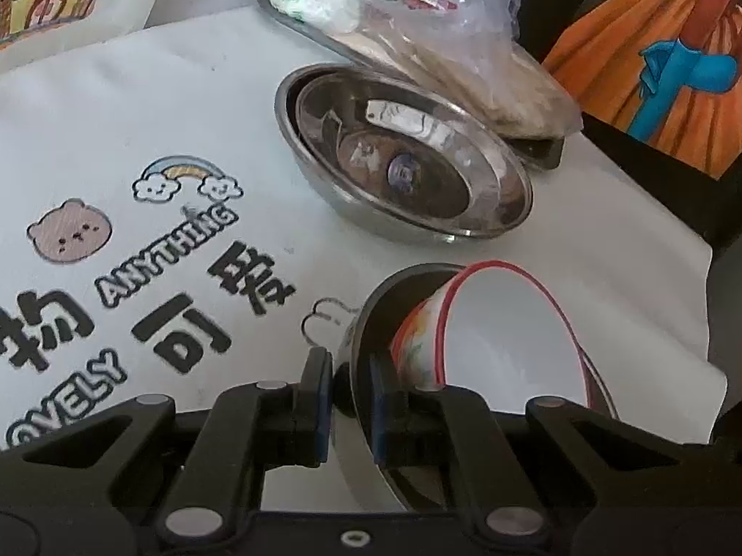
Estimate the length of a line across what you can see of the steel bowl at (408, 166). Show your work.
Actual size ≈ 16.0 cm
Edge pixels: (276, 99), (522, 222)
Size in pixels = √((522 − 276)² + (222 − 99)²) = 275 px
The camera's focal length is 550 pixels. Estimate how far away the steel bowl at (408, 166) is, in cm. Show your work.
Depth = focal length × actual size ÷ size in pixels = 550 × 16.0 ÷ 275 = 32.0 cm
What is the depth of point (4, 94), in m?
0.259
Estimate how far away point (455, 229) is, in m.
0.285
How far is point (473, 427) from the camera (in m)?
0.087
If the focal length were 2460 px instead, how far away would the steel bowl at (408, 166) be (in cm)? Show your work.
Depth = focal length × actual size ÷ size in pixels = 2460 × 16.0 ÷ 275 = 143.1 cm
